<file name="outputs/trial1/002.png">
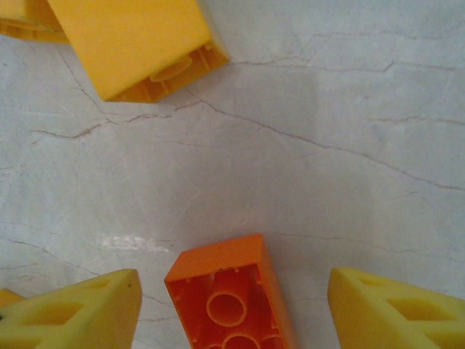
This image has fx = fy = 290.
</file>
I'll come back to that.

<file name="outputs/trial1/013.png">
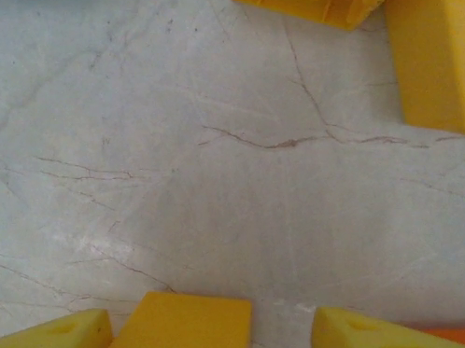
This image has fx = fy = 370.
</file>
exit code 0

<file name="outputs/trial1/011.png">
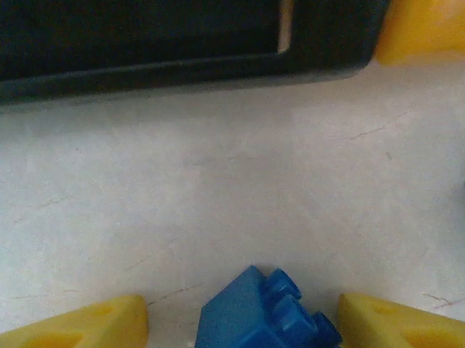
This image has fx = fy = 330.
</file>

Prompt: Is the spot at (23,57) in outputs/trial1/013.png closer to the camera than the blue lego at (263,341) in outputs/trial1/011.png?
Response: No

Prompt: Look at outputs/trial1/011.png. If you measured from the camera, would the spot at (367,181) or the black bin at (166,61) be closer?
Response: black bin at (166,61)

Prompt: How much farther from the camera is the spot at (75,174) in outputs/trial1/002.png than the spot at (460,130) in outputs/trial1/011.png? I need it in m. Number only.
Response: 0.023

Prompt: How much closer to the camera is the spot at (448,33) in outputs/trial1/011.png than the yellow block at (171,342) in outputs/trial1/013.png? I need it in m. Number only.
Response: 0.035

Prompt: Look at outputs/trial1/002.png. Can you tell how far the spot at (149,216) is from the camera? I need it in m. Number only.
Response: 0.111

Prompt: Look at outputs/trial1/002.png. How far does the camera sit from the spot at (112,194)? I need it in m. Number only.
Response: 0.111

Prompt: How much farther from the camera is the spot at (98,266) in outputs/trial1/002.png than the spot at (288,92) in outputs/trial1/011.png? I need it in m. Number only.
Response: 0.032

